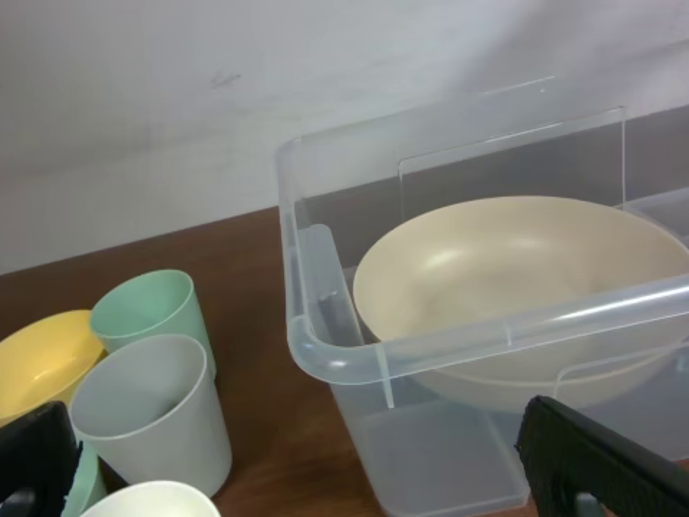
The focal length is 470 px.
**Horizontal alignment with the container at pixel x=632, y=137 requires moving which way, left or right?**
Pretty sure it's right.

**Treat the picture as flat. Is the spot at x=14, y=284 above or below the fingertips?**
In the picture, the spot at x=14, y=284 is above the fingertips.

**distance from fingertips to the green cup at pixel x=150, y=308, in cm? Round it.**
About 29 cm straight-line.

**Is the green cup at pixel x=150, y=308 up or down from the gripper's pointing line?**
Move down.

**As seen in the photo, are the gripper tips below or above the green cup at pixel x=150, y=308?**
In the photo, the gripper tips are below the green cup at pixel x=150, y=308.

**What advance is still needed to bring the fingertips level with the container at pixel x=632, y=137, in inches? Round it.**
13 in along the approach axis.

